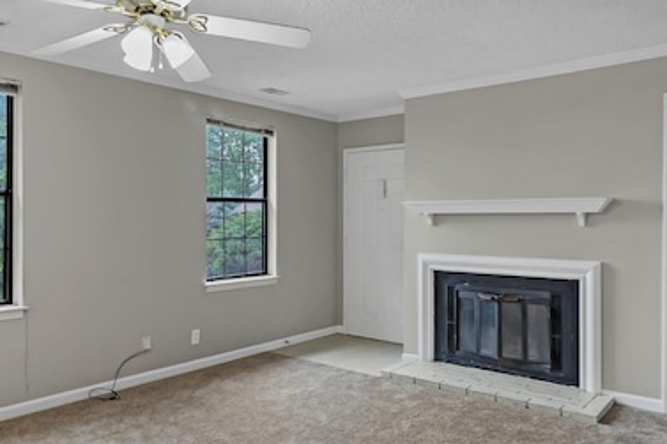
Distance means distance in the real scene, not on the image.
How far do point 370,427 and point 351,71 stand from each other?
255cm

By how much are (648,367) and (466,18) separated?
2.58m

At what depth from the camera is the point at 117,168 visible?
4392mm

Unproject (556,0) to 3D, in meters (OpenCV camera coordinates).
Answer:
(1.14, -1.14, 3.22)

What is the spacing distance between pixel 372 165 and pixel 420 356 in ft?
6.85

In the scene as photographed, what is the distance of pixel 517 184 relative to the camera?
4.69m

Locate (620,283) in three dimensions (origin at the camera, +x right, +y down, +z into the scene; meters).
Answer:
(1.95, 0.43, 4.26)

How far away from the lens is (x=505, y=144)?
4.75 meters

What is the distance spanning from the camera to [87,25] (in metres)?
3.49

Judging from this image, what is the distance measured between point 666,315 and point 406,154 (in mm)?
2304

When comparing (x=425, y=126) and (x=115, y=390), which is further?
(x=425, y=126)

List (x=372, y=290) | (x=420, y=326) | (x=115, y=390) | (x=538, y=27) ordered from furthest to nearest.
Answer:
(x=372, y=290)
(x=420, y=326)
(x=115, y=390)
(x=538, y=27)

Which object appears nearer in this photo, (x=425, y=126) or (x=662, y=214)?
(x=662, y=214)

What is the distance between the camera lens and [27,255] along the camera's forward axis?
3.87 metres

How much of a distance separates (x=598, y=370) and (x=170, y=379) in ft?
10.4

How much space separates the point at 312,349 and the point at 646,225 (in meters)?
3.04

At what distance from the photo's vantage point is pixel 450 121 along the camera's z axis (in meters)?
5.03

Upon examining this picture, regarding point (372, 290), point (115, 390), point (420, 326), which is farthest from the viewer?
point (372, 290)

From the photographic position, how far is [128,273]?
4.48 metres

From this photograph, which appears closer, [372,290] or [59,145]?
[59,145]

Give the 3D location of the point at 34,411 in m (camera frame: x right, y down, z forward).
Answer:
(-2.00, 1.27, 3.88)

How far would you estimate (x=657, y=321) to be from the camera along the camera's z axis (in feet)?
13.5

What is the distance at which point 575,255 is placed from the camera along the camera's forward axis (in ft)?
14.6
